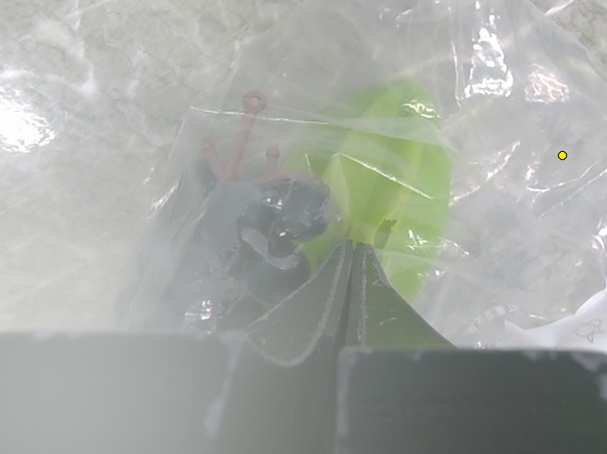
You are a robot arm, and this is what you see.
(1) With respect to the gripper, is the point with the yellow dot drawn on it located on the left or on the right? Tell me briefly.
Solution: Going by the photo, right.
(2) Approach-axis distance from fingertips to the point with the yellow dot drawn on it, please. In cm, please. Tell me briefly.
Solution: Approximately 9.9cm.
